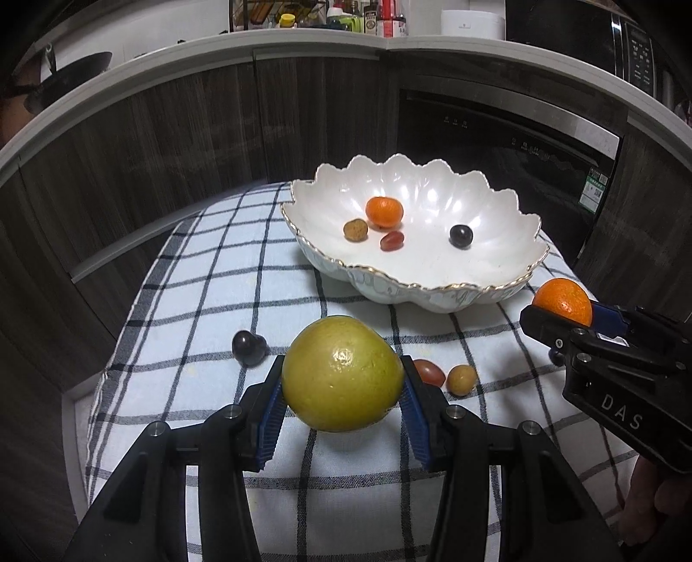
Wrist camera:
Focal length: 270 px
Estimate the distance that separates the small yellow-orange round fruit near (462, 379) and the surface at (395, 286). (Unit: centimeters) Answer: 8 cm
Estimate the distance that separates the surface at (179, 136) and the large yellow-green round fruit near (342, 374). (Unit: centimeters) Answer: 60 cm
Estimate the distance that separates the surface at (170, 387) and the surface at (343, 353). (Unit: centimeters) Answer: 18 cm
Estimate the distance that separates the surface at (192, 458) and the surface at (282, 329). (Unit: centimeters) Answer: 17 cm
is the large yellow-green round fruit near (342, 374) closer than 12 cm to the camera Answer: Yes
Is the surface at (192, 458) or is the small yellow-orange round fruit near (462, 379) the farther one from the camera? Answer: The small yellow-orange round fruit near (462, 379)
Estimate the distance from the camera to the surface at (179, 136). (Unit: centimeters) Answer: 41 cm
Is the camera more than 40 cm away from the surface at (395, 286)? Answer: No
